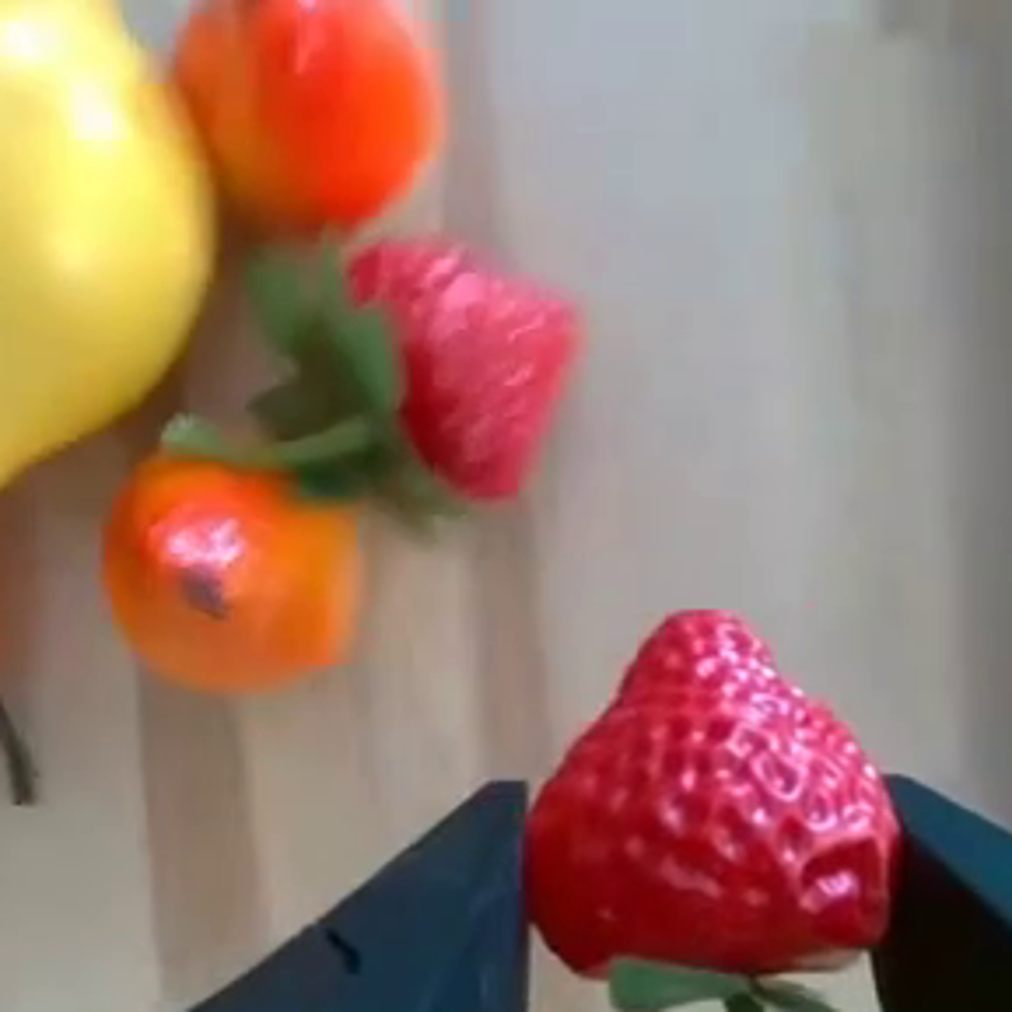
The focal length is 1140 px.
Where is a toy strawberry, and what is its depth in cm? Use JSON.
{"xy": [709, 821], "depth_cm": 8.4}
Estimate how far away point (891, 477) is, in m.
0.166
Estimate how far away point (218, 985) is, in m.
0.149
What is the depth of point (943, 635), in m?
0.167
